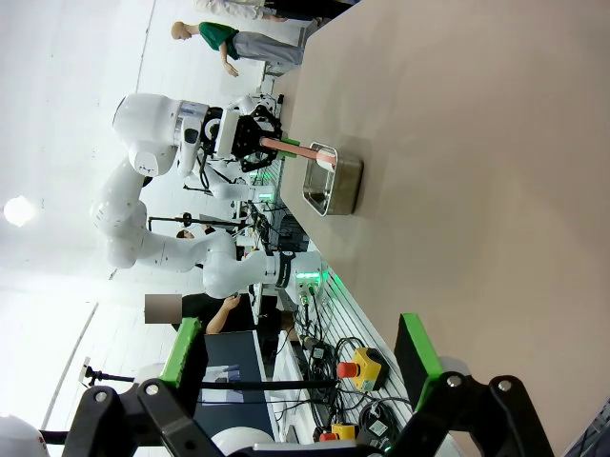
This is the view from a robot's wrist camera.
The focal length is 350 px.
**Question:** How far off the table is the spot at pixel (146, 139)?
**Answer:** about 39.2 cm

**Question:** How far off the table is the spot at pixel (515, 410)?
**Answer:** about 18.9 cm

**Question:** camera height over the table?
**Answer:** about 27.0 cm

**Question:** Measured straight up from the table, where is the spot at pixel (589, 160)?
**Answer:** about 0.0 cm

